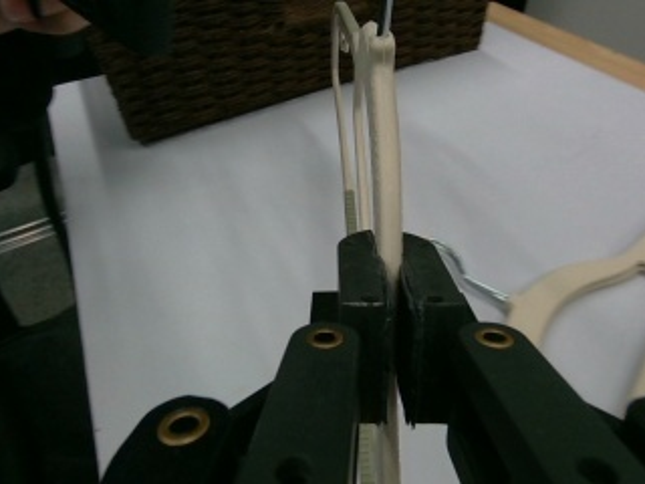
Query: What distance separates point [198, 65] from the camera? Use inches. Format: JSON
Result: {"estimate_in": 14.3}
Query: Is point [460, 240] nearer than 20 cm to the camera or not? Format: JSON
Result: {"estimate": false}
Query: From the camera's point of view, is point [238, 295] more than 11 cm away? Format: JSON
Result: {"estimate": true}
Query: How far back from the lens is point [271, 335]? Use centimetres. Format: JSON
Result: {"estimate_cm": 24.3}
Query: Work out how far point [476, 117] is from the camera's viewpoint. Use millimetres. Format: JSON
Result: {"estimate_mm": 378}
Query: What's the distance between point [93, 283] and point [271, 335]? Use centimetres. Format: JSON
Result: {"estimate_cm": 12.4}
